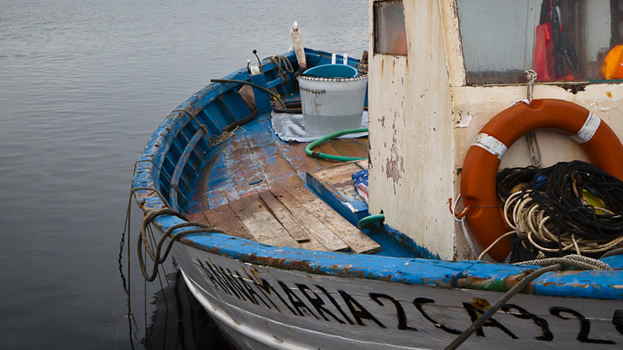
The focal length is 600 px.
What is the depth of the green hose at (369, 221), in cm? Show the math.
Edges: (357, 224), (384, 218)
True size ≈ 22.0 cm
Size in the image = √((384 − 357)² + (224 − 218)²) = 28 px
Distance = focal length × true size / size in the image = 600 × 22.0 / 28 = 471.4 cm
